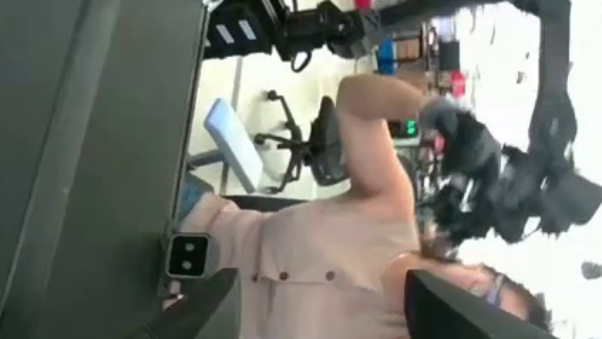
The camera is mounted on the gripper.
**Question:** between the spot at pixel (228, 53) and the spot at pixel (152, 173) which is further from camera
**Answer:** spot at pixel (228, 53)

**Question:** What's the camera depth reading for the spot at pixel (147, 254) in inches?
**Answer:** 17.0

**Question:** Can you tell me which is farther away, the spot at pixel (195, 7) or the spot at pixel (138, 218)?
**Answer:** spot at pixel (195, 7)

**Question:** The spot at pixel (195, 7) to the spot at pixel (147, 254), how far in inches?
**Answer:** 11.9

